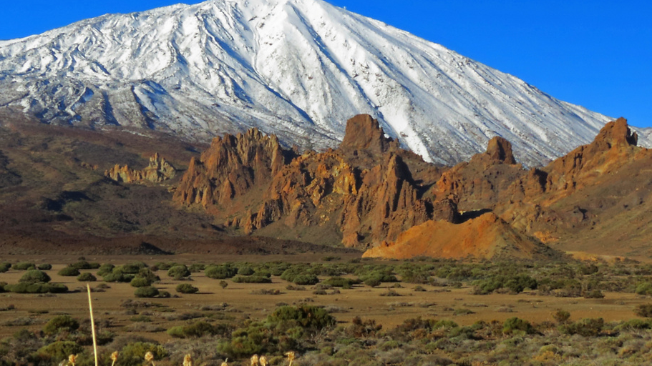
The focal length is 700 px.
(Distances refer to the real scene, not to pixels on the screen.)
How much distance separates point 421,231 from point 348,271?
72.1 feet

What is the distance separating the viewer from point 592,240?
76033 millimetres

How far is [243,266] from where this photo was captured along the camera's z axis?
58.9m

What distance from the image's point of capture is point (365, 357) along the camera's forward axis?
13.8m

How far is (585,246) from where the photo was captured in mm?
75207

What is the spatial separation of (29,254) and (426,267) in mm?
43168

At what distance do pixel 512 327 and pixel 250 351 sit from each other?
871 centimetres

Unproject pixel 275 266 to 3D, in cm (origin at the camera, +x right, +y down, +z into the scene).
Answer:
(-453, 728, 5952)

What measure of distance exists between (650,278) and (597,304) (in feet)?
51.9

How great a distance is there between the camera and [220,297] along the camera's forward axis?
32.8 metres

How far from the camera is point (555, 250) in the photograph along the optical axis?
6889 cm

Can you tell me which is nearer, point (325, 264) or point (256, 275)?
point (256, 275)

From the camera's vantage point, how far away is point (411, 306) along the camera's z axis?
1127 inches

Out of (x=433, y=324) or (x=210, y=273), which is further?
(x=210, y=273)

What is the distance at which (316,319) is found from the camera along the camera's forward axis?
66.2ft

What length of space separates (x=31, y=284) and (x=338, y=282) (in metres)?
17.8

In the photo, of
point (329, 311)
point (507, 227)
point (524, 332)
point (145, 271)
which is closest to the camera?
point (524, 332)

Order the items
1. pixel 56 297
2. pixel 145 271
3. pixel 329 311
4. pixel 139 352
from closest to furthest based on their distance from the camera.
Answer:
pixel 139 352
pixel 329 311
pixel 56 297
pixel 145 271

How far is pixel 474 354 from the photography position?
14.9 metres

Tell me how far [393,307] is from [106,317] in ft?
37.3

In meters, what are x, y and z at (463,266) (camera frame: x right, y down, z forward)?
(10.22, 6.48, 54.49)

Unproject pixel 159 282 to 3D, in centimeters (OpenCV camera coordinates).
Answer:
(-1004, 600, 4057)
